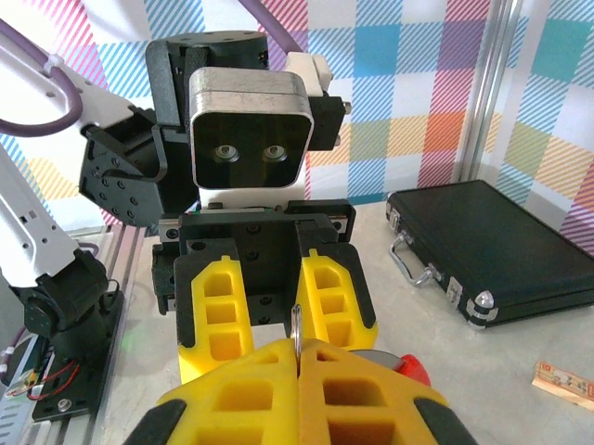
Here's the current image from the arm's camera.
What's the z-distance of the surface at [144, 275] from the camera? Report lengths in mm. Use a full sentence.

In this image, the depth of the surface at [144, 275] is roughly 614 millimetres.

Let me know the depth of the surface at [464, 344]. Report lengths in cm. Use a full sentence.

From the viewpoint of this photo, the surface at [464, 344] is 47.6 centimetres away.

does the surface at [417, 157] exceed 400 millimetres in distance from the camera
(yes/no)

Yes

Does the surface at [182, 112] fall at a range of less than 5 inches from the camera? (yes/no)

No

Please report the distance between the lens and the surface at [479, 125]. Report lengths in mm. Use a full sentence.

The surface at [479, 125] sits 789 millimetres from the camera.

